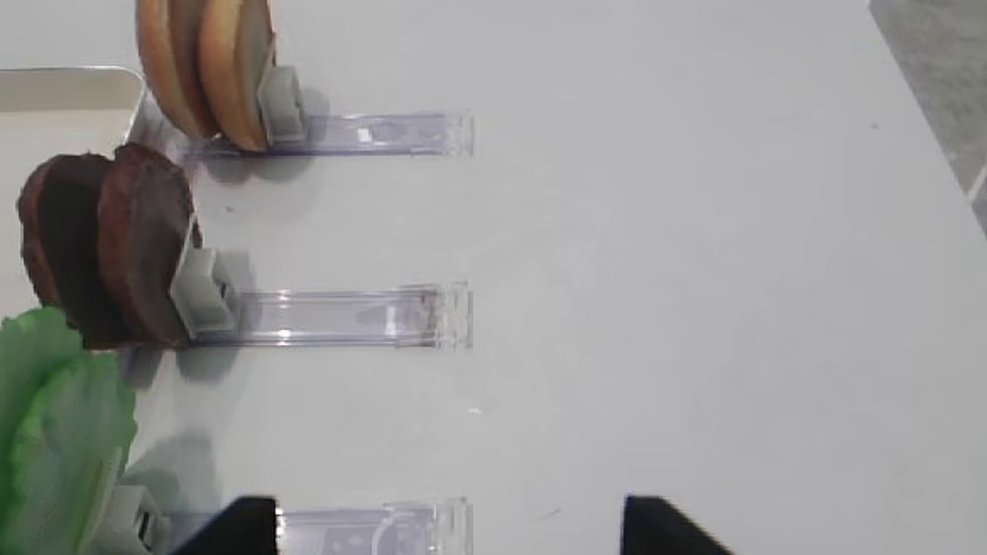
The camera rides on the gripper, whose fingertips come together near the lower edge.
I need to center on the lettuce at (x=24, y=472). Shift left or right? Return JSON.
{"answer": "left"}
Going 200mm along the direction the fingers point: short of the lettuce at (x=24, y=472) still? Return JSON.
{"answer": false}
